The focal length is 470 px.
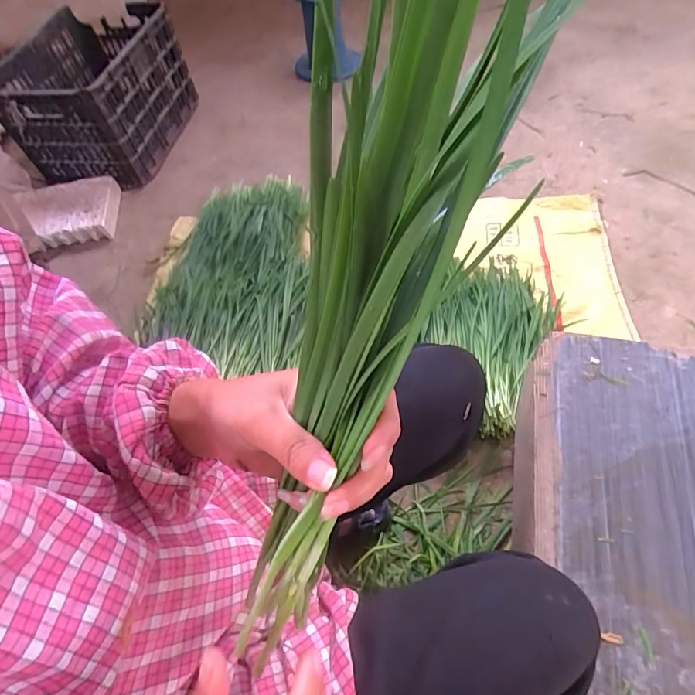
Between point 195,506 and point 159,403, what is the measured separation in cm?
8.5

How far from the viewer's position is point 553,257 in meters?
1.06

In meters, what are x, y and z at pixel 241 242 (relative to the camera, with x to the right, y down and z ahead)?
(-0.260, -0.260, 1.155)

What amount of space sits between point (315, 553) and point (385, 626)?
188mm

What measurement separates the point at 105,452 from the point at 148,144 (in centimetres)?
138.2

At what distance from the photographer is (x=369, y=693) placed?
31.1cm

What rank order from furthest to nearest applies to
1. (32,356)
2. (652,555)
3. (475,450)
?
(475,450)
(652,555)
(32,356)

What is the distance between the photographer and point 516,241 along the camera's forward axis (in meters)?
1.11

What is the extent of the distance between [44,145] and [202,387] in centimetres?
143.8

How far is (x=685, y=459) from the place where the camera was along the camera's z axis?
502 millimetres

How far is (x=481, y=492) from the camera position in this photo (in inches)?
30.45

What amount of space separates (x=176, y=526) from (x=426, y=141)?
0.31 meters

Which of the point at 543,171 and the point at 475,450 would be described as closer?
the point at 475,450

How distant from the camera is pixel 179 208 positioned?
4.278 feet

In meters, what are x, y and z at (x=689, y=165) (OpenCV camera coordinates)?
(0.939, -0.501, 1.228)

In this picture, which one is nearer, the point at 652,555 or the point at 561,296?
the point at 652,555

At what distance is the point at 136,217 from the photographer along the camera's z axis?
1.35 m

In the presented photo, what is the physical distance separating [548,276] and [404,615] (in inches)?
34.20

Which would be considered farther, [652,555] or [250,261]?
[250,261]

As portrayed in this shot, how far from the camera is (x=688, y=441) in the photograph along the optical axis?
1.686 ft

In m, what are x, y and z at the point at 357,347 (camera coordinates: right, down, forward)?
(0.004, 0.000, 0.184)

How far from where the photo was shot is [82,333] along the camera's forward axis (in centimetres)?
32.0

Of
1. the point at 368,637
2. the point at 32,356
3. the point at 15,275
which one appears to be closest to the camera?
the point at 15,275
